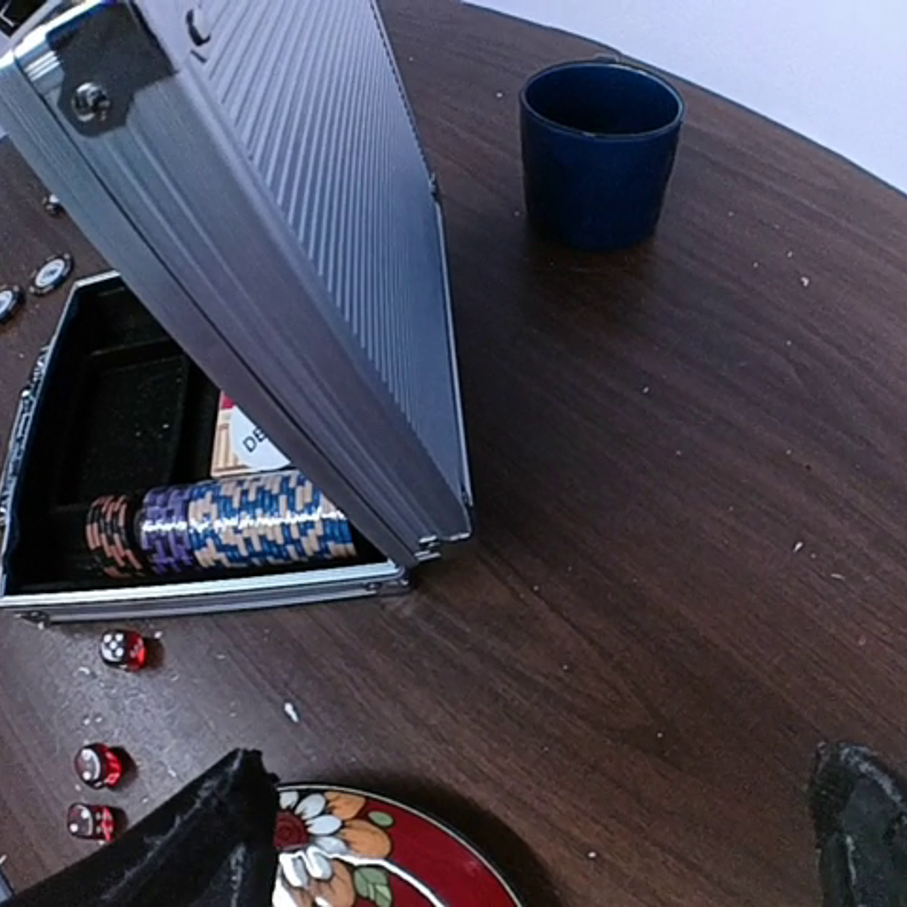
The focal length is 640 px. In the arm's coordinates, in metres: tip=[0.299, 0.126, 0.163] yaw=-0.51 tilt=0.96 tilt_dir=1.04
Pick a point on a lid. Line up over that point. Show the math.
Lid: pixel (271, 225)
Spot straight below the gripper: (532, 798)
Gap right in the picture: about -0.047 m
Gap up in the picture: about 0.082 m
Picture right, in the arm's axes = (cos(yaw), sin(yaw)) = (cos(-0.51), sin(-0.51)) = (0.873, -0.488)
Picture up, in the arm's axes = (-sin(yaw), cos(yaw)) = (0.488, 0.873)
Move = gap right * picture right + gap up * picture up = -0.047 * (0.873, -0.488) + 0.082 * (0.488, 0.873) = (-0.001, 0.095) m
Target = tip + move = (0.299, 0.126) + (-0.001, 0.095) = (0.298, 0.221) m
Length of the move = sqrt((-0.001)^2 + 0.095^2) = 0.095 m
Lined up already (within 0.02 m)? 0.095 >= 0.02, so no
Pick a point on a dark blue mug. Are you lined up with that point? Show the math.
Dark blue mug: pixel (590, 203)
Spot straight below the gripper: (532, 798)
Gap right in the picture: about 0.031 m
Gap up in the picture: about 0.281 m
Picture right, in the arm's axes = (cos(yaw), sin(yaw)) = (cos(-0.51), sin(-0.51)) = (0.873, -0.488)
Picture up, in the arm's axes = (-sin(yaw), cos(yaw)) = (0.488, 0.873)
Move = gap right * picture right + gap up * picture up = 0.031 * (0.873, -0.488) + 0.281 * (0.488, 0.873) = (0.164, 0.230) m
Target = tip + move = (0.299, 0.126) + (0.164, 0.230) = (0.463, 0.356) m
Length of the move = sqrt(0.164^2 + 0.230^2) = 0.282 m
Lined up (within 0.02 m)? 0.282 >= 0.02, so no
